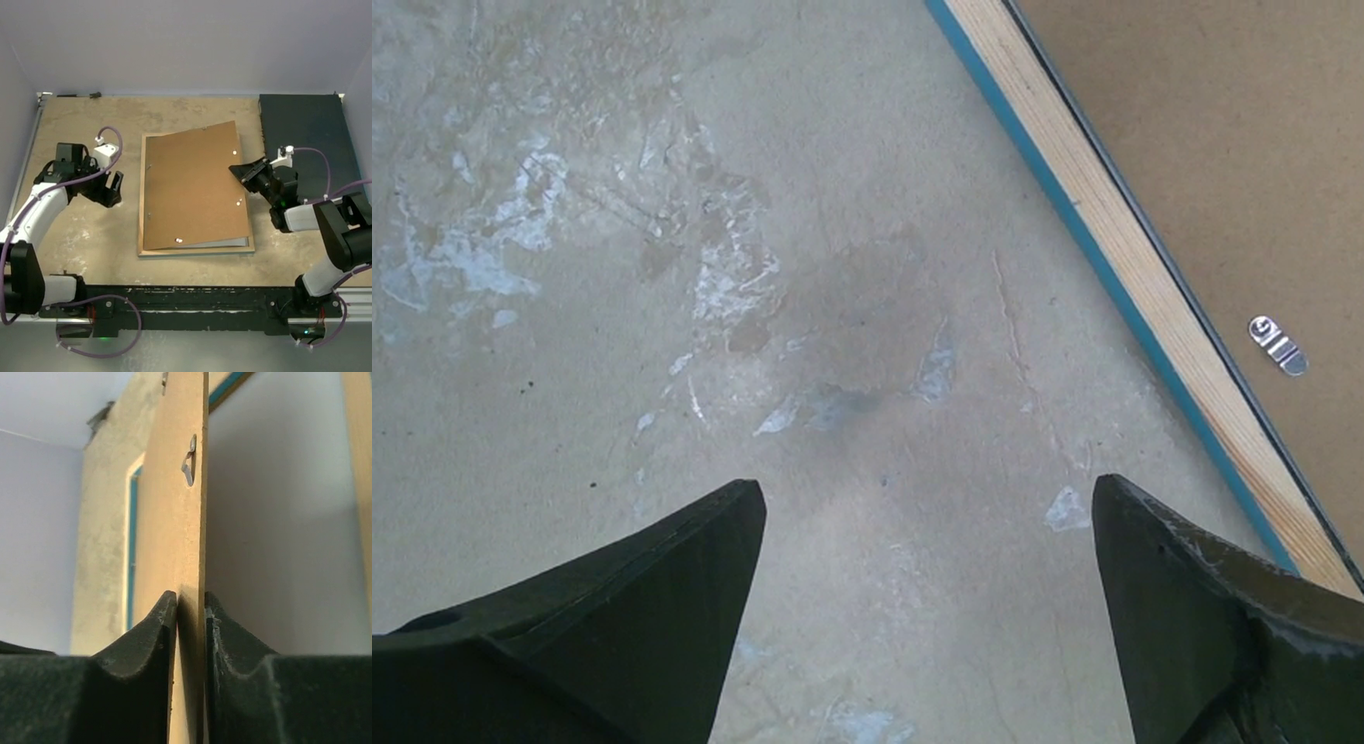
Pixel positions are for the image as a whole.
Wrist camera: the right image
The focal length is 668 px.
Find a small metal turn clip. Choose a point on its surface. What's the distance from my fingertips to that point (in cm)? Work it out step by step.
Where the fingertips would meet: pixel (927, 491), depth ≈ 14.8 cm
Small metal turn clip: pixel (1276, 344), depth ≈ 21.4 cm
Forward = object depth - fingertip depth = 21.4 - 14.8 = 6.6 cm
Right of the fingertips ≈ 10.9 cm
Down from the fingertips ≈ -3.6 cm
Straight-line distance = √(forward² + right² + down²) = √(6.6² + 10.9² + (-3.6)²) = 13.2 cm
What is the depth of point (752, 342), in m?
0.218
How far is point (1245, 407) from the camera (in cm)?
21.8
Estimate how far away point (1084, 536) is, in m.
0.242
